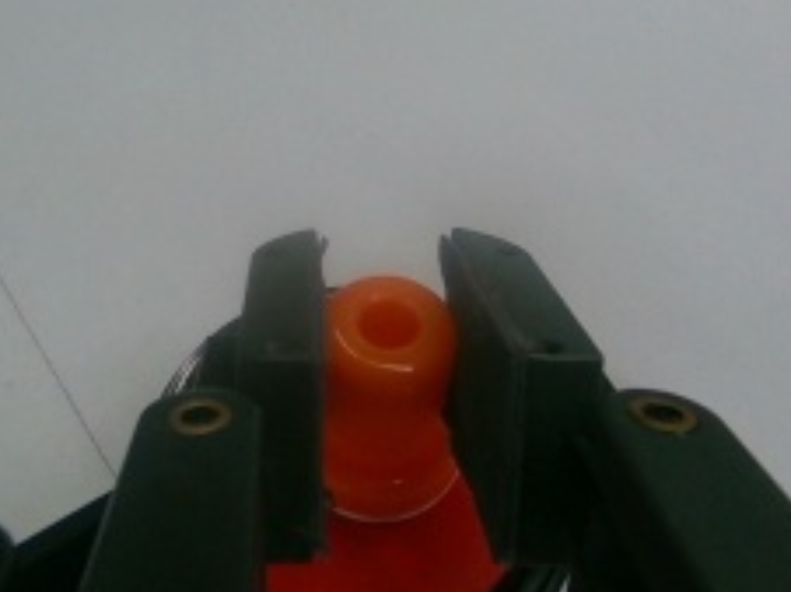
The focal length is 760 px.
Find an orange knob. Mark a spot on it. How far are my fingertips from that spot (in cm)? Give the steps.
Where the fingertips would meet: pixel (377, 299), depth ≈ 11.2 cm
Orange knob: pixel (393, 334), depth ≈ 9.5 cm
Ahead = object depth - fingertip depth = 9.5 - 11.2 = -1.7 cm
Right of the fingertips ≈ 0.1 cm
Down from the fingertips ≈ 0.3 cm
Total distance = √(ahead² + right² + down²) = √((-1.7)² + 0.1² + 0.3²) = 1.7 cm
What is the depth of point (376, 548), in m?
0.094
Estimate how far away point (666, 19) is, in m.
0.221
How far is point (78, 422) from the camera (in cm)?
14.0
